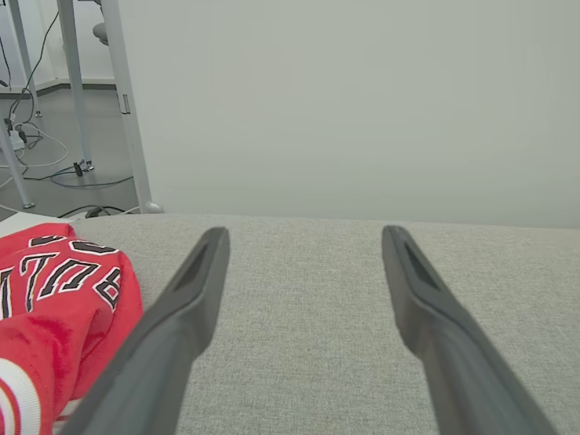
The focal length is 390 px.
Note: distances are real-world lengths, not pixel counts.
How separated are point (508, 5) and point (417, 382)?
55.2 cm

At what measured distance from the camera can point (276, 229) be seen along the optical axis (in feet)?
1.512

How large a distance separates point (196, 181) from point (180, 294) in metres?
0.691

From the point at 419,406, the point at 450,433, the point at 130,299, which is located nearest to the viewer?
the point at 450,433

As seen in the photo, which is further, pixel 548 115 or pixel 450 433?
pixel 548 115

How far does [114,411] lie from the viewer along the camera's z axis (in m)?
0.058

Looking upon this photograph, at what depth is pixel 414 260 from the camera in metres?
0.091

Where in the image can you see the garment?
(16, 312)

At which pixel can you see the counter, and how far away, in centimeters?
[573,319], 31.8 centimeters

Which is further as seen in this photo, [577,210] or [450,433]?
[577,210]

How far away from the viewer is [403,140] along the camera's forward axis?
655 mm

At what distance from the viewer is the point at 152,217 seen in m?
0.503

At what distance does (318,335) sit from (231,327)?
2.76 inches

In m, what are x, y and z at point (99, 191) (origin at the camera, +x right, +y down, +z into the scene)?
(-0.719, -0.098, 1.434)

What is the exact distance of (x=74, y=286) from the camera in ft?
0.854

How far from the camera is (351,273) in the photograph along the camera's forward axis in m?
0.372

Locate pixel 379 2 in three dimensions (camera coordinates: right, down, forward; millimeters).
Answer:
(133, -319, 558)

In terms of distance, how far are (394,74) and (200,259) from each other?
23.47 inches

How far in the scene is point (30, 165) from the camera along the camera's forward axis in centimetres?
166.5
